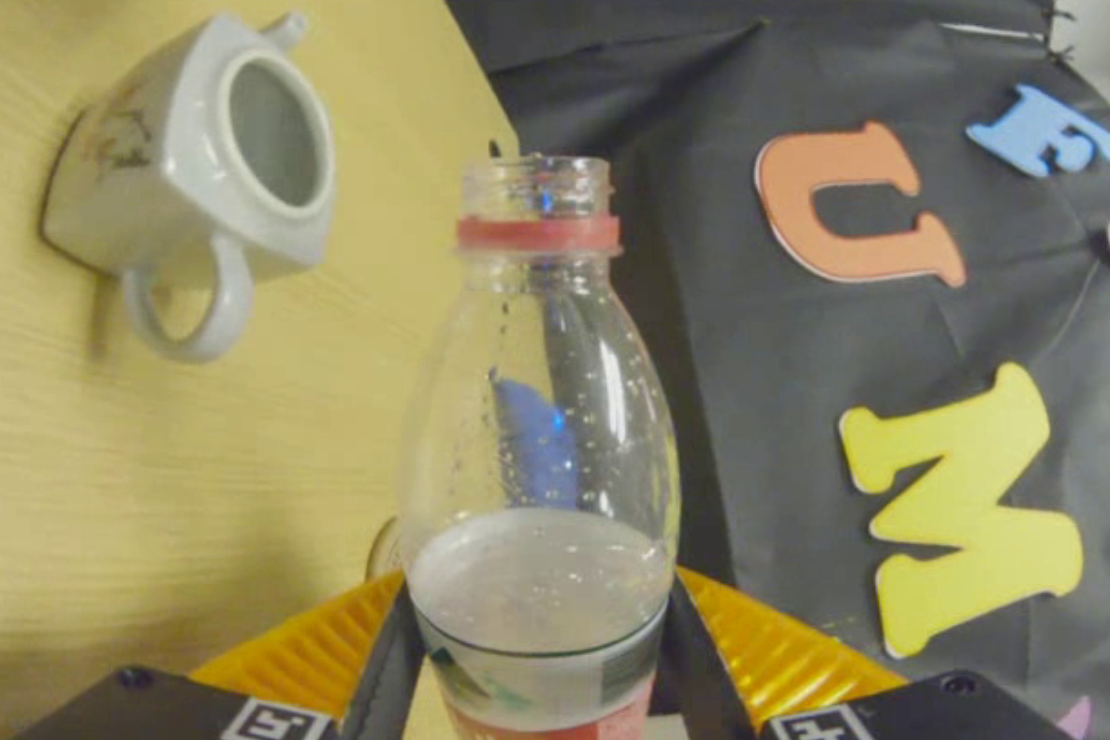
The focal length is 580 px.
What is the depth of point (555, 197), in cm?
10.4
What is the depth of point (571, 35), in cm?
97.5
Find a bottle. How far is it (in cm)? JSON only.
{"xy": [542, 504], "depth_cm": 9.9}
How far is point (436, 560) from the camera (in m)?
0.104
